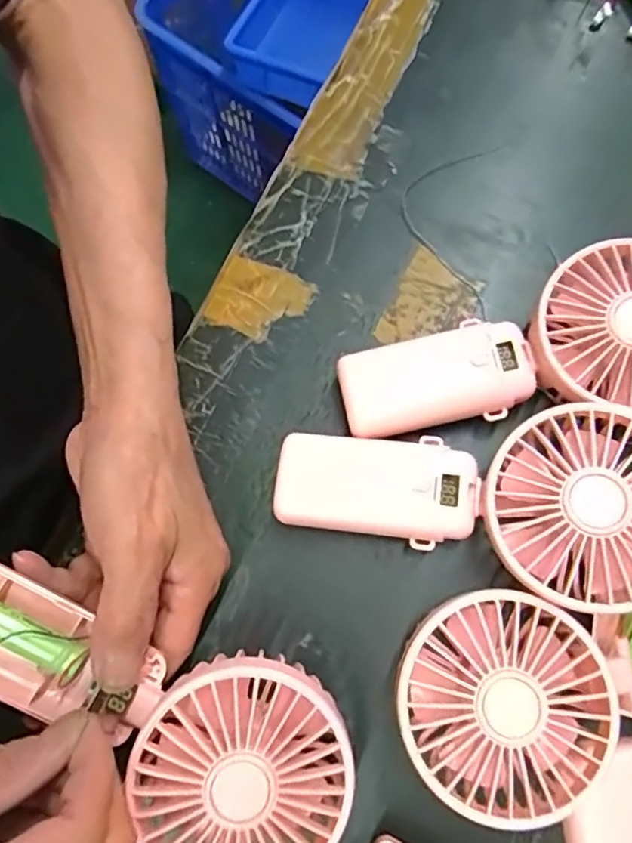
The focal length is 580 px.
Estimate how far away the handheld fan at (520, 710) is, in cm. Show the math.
Edge pixels: (506, 589), (508, 831)
True span: about 10.6 cm
Apparent span = sqrt((508 - 506)^2 + (831 - 589)^2) = 242 px
Depth = focal length * true span / apparent span = 580 * 10.6 / 242 = 25.4 cm
